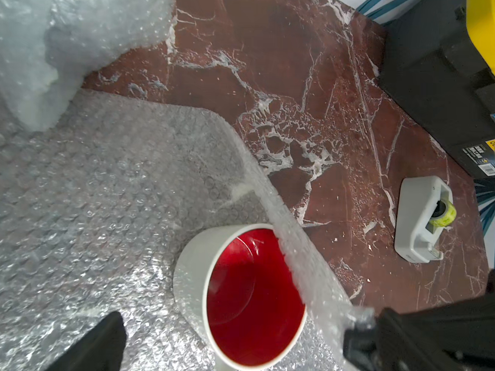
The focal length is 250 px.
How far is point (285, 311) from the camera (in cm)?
19.7
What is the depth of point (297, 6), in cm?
36.3
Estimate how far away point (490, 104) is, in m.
0.37
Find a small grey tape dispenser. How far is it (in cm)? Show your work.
Pixel: (423, 221)
Edge pixels: (420, 262), (430, 176)
Size in the image = √((430 − 420)² + (262 − 176)²) = 87 px
Actual size ≈ 11.9 cm
Distance from the camera = focal length × actual size ÷ size in the image = 250 × 11.9 ÷ 87 = 34.2 cm
